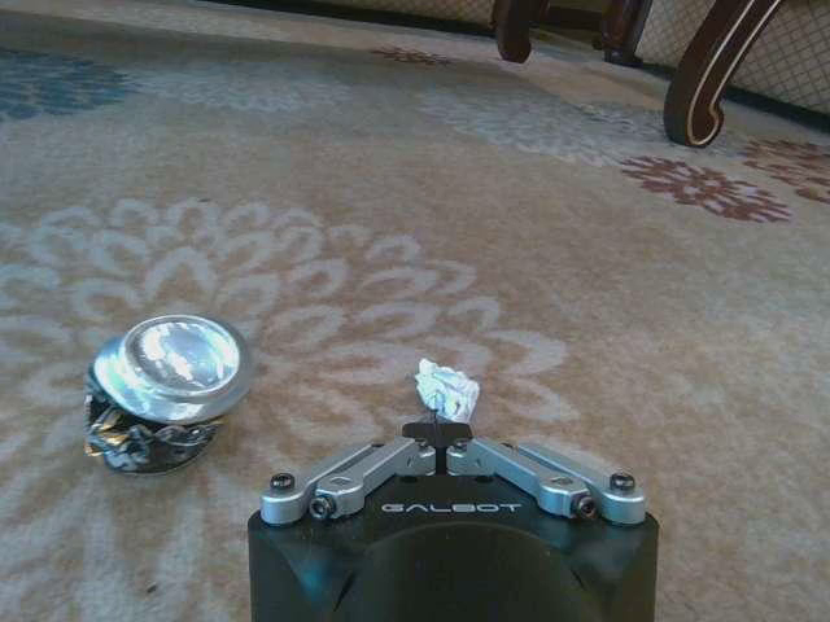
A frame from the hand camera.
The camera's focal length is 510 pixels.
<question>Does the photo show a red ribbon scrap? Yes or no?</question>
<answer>No.</answer>
